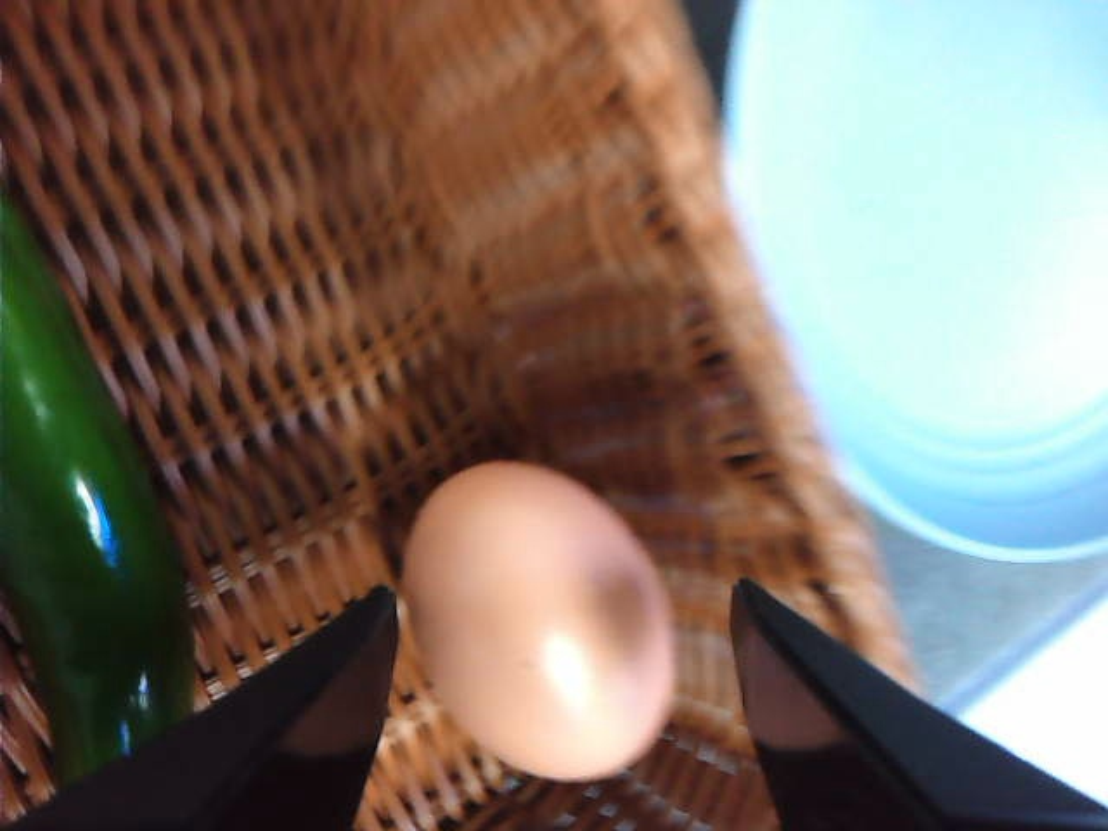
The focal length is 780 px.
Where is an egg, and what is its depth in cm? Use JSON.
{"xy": [539, 617], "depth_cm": 12.7}
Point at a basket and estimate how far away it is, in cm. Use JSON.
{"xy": [431, 260], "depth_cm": 15.6}
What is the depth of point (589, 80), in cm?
12.2
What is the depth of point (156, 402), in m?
0.137
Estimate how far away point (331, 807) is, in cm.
9.7
